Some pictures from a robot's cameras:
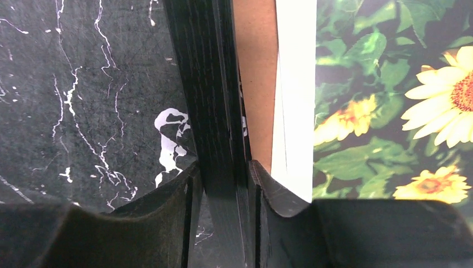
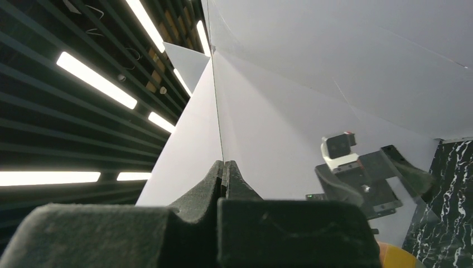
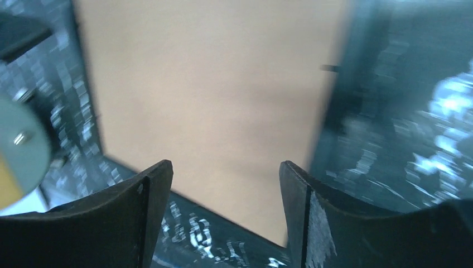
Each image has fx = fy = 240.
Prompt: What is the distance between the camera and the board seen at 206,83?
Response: 24.0 centimetres

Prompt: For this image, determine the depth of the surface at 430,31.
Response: 15.0 centimetres

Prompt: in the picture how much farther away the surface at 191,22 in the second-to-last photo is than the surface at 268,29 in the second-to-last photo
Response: 254.1 centimetres

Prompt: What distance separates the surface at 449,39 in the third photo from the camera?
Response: 14.7 centimetres

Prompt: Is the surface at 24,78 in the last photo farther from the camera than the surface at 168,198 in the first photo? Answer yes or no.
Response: yes

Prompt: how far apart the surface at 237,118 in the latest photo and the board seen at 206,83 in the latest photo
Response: 4.6 centimetres

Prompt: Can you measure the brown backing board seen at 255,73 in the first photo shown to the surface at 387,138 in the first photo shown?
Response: 8.5 centimetres

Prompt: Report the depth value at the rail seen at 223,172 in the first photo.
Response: 13.5 centimetres

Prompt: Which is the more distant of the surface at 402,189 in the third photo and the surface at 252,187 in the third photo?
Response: the surface at 252,187 in the third photo

